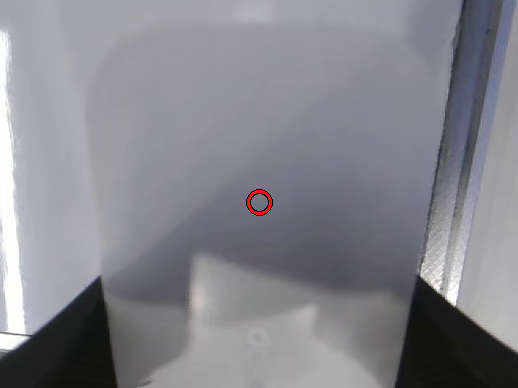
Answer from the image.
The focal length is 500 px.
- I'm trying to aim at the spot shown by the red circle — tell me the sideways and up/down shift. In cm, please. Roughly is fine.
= 0 to the right; 3 up
